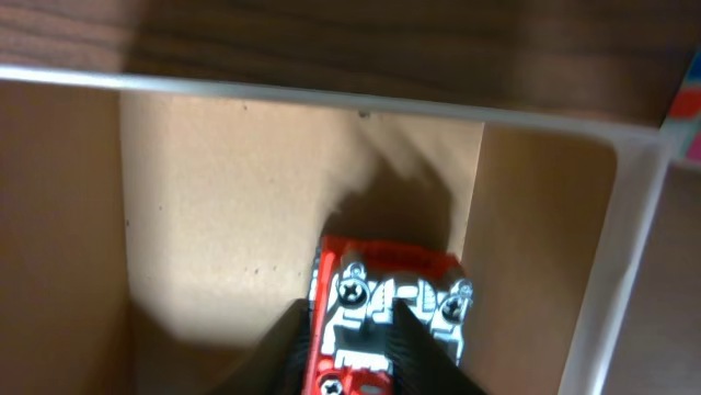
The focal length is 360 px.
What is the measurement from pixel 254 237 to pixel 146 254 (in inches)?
2.35

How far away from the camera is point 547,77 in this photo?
177mm

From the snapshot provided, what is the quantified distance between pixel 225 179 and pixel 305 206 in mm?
43

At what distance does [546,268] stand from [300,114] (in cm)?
12.5

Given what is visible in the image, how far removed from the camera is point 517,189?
0.468ft

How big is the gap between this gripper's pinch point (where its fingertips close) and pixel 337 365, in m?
0.049

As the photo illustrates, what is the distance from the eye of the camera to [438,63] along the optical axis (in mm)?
174

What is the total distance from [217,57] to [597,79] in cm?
18.9

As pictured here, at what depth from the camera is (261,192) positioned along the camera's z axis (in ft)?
0.605

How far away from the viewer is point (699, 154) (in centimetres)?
18.5

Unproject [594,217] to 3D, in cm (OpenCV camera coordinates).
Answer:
(7.0, 0.6, 9.9)

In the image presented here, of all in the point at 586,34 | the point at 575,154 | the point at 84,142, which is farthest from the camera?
the point at 586,34

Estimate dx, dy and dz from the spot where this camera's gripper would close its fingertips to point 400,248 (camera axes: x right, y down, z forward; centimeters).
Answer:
(2.3, -1.2, 5.9)

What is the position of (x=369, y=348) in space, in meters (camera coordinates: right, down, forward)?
(0.008, 0.057, 0.132)

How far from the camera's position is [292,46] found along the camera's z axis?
17.0 cm

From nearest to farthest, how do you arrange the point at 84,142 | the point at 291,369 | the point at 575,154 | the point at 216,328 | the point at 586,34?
the point at 291,369 → the point at 575,154 → the point at 84,142 → the point at 586,34 → the point at 216,328

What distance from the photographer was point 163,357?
0.672 feet

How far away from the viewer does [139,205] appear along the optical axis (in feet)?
0.605

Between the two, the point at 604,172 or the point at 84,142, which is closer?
the point at 604,172

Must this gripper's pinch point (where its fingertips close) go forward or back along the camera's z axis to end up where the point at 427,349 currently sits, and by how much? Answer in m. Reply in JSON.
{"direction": "back", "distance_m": 0.027}

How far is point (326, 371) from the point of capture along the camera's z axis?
0.136m

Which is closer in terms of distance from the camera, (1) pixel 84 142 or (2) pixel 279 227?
(1) pixel 84 142

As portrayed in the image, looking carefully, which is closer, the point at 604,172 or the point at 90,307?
the point at 604,172

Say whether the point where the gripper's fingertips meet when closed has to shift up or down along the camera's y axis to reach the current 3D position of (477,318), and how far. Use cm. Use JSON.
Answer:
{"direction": "down", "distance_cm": 2.3}

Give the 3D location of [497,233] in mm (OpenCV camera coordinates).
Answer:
(66, 16, 155)

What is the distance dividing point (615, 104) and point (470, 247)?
0.104 m

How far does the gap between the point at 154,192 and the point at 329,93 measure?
0.103 metres
